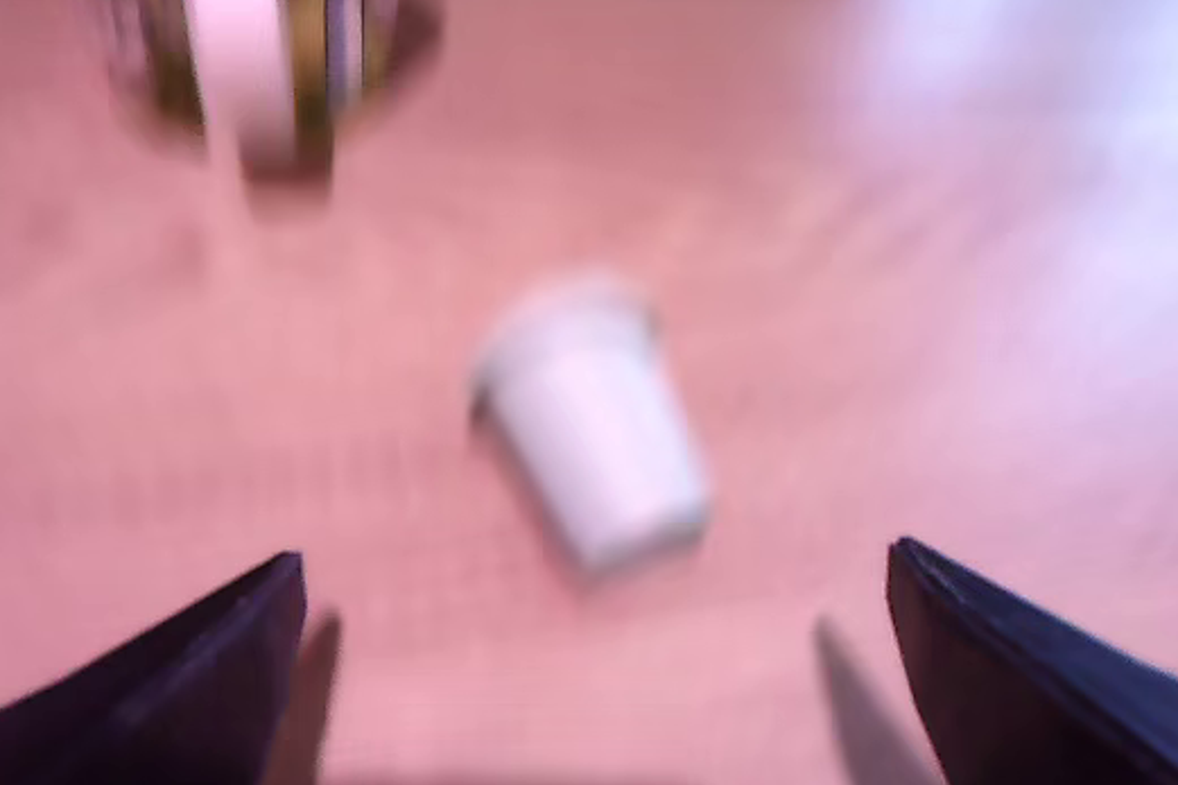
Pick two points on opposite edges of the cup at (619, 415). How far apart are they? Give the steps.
Actual size ≈ 2.9 cm
Opposite edges: (516, 454), (675, 394)
Size in pixels = sqrt((675 - 516)^2 + (454 - 394)^2) = 170 px
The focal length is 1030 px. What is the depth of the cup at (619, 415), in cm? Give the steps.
Depth = focal length * actual size / size in pixels = 1030 * 2.9 / 170 = 17.6 cm
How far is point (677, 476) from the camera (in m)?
0.161
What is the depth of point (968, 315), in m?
0.226
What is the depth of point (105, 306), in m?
0.201
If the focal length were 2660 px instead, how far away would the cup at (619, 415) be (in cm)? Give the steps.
Depth = focal length * actual size / size in pixels = 2660 * 2.9 / 170 = 45.4 cm
